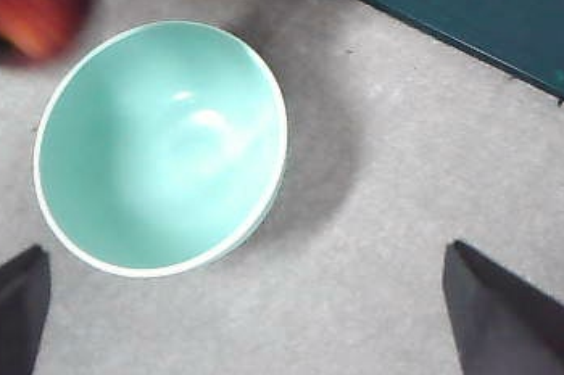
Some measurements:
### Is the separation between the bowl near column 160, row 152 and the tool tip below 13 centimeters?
No.

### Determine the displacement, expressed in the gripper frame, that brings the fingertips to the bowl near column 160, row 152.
Left by 4.6 centimeters, down by 9.5 centimeters, forward by 24.0 centimeters.

